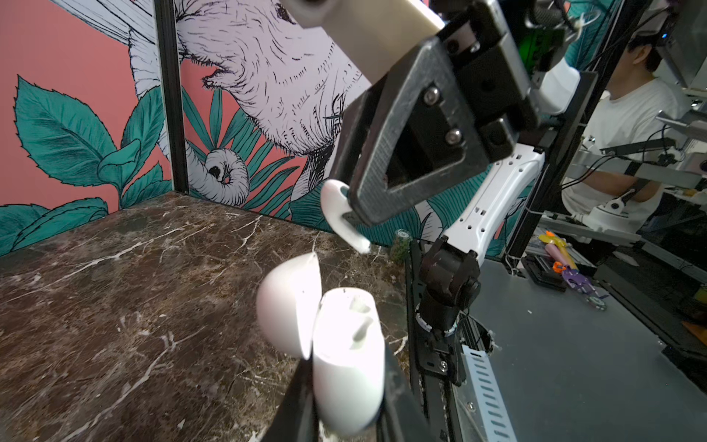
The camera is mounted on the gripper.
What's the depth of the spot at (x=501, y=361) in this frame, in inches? 16
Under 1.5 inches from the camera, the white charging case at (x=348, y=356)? Nope.
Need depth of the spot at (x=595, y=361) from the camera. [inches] 17
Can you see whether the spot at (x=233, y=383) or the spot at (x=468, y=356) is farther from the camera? spot at (x=468, y=356)
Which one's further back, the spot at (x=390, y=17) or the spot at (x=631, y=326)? spot at (x=631, y=326)
